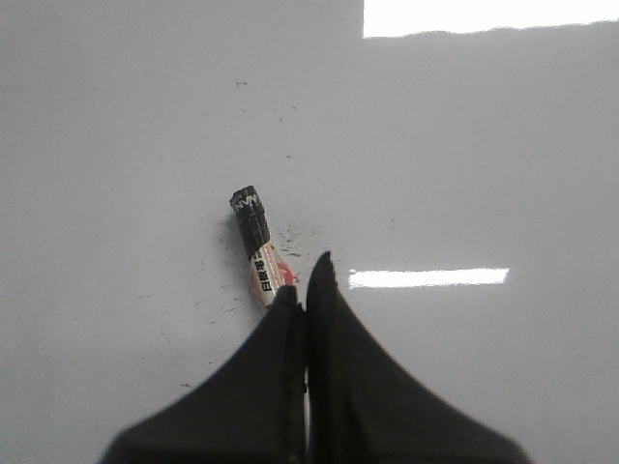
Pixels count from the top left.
From where this photo was taken, how far away is the surface at <347, 135>?
(A) 62.4cm (B) 35.7cm (C) 109.1cm (D) 20.5cm
-> B
Check whether the distance from the camera to the surface at <263, 436> exceeds 9cm.
(A) Yes (B) No
-> B
What's the 3D distance the surface at <345, 237> to the surface at <504, 77>?
(A) 17.3cm (B) 3.9cm (C) 6.5cm (D) 10.6cm
-> A
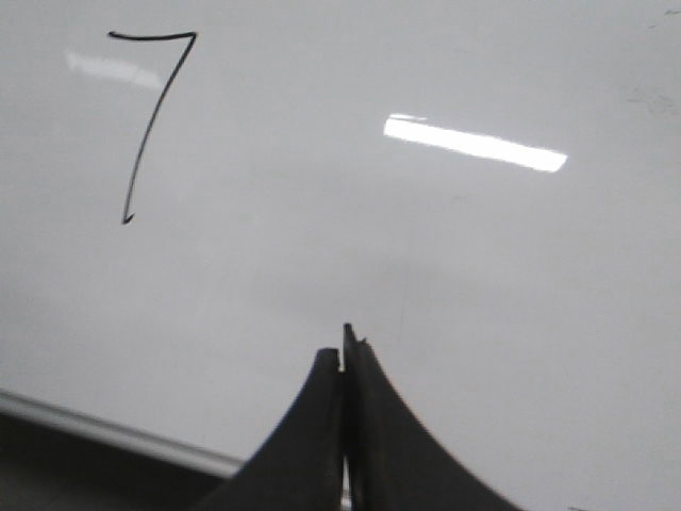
From where this photo was taken, how far away is the surface at <166, 393>?
(A) 44.7cm (B) 21.9cm (C) 91.5cm
-> A
Check whether the distance from the camera to the surface at <569, 185> exceeds 56cm.
(A) No (B) Yes
-> A
What's the 3D distance the surface at <338, 161> to the surface at <569, 185>?
(A) 16.4cm (B) 9.1cm
-> A
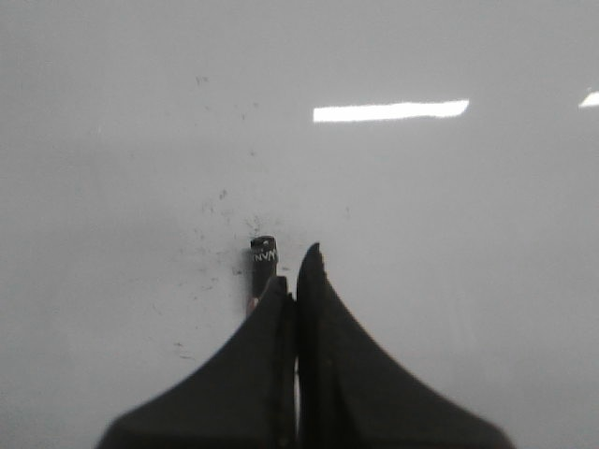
From where this photo was taken, how far away is the surface at <525, 96>?
(A) 15.2cm (B) 36.5cm (C) 9.8cm (D) 23.5cm
-> B
Check whether the distance from the camera to the surface at <28, 206> exceeds 20cm.
(A) Yes (B) No
-> A
What's the 3D distance the surface at <69, 83> to the surface at <28, 206>?
(A) 10.2cm (B) 5.6cm (C) 3.1cm
-> A
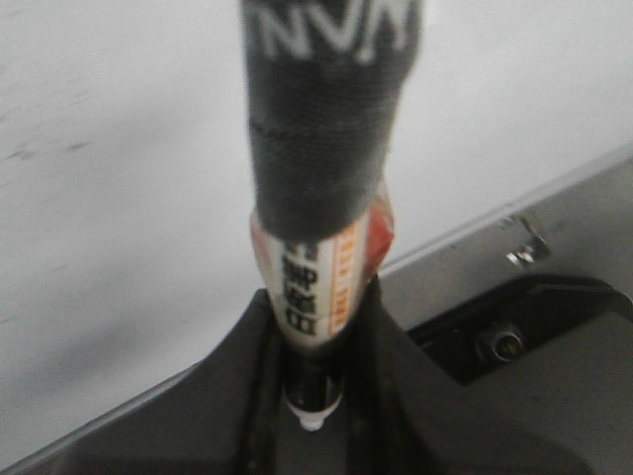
From where this photo was taken, how far away is the surface at <300, 262>?
(A) 8.2cm (B) 4.4cm
-> A
Check whether the distance from the camera to the surface at <277, 196> exceeds 9.8cm.
(A) No (B) Yes
-> A
What's the 3D distance the surface at <457, 291> to the surface at <204, 388>?
(A) 299.5cm (B) 107.3cm (C) 179.2cm
-> B
